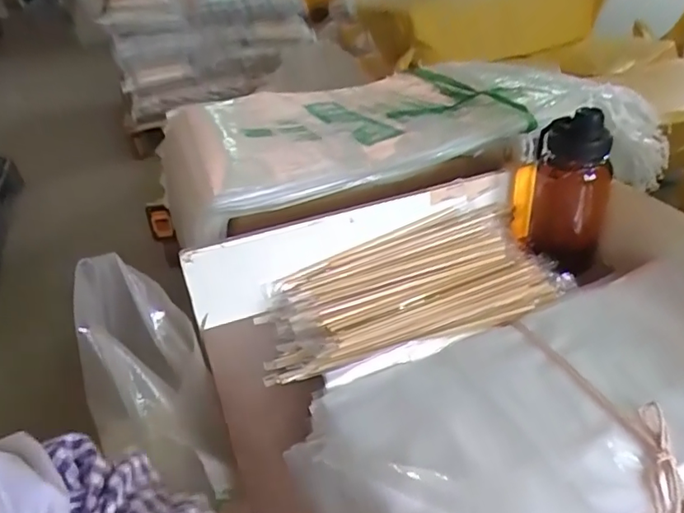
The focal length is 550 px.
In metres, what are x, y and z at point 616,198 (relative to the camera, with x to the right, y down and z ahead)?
(0.332, -0.070, 0.665)

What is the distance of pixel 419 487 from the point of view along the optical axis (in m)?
0.410

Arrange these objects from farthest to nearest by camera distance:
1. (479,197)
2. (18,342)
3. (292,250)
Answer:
(18,342)
(479,197)
(292,250)

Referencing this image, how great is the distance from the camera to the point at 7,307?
5.835 feet

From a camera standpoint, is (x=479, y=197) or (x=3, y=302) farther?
(x=3, y=302)

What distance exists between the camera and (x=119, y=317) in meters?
0.656

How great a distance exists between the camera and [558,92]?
76.0 cm

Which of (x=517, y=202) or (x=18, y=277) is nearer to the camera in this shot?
(x=517, y=202)

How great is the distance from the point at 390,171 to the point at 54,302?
1.508 metres

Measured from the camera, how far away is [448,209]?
720 millimetres

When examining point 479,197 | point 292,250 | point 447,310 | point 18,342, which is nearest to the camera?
point 447,310

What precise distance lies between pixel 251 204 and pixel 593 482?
43.5 centimetres

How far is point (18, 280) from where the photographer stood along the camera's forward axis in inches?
71.87

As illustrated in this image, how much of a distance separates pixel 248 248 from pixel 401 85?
0.486 metres

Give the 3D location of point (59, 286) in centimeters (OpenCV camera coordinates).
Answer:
(-94.1, 9.9, 183.4)

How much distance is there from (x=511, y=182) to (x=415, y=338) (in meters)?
0.290

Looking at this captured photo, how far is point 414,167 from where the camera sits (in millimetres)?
723

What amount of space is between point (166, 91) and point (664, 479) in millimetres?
1935

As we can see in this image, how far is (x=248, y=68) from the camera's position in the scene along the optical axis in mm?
1981

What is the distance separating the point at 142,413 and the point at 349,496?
0.261 meters

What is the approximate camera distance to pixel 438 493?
40.4 centimetres

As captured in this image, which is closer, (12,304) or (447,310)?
(447,310)

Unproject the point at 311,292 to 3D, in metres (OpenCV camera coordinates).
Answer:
(-0.035, 0.043, 0.648)
